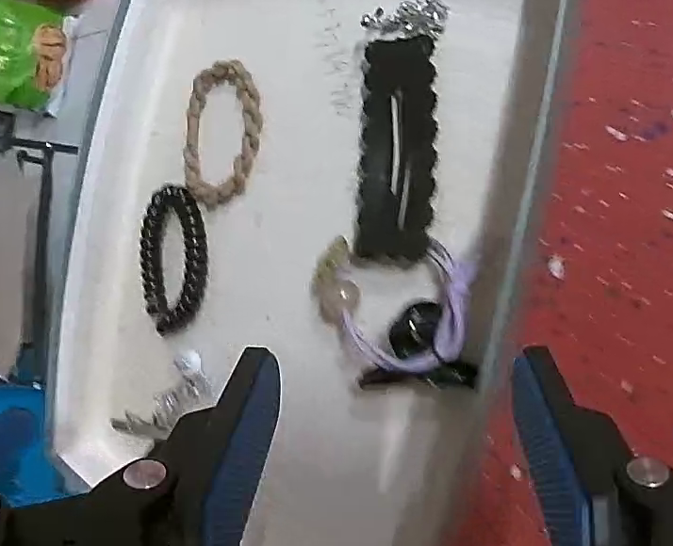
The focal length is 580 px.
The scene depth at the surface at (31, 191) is 37 in.
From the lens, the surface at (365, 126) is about 8 in away.
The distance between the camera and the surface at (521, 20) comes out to 7 in.
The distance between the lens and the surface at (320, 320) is 9 in.
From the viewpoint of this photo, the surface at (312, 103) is 9 in away.
